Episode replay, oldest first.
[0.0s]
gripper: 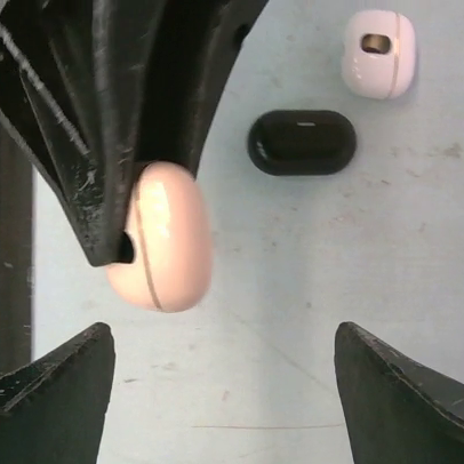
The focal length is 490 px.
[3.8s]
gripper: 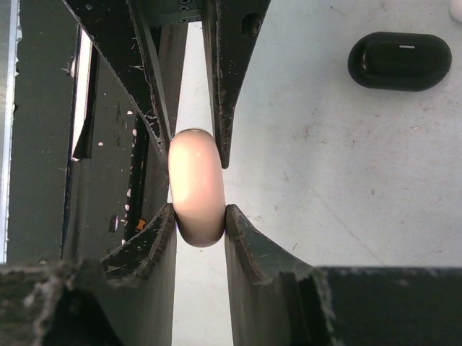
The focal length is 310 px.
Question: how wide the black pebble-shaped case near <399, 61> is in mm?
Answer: 39mm.

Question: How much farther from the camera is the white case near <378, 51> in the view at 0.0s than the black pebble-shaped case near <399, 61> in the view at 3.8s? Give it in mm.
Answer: 81mm.

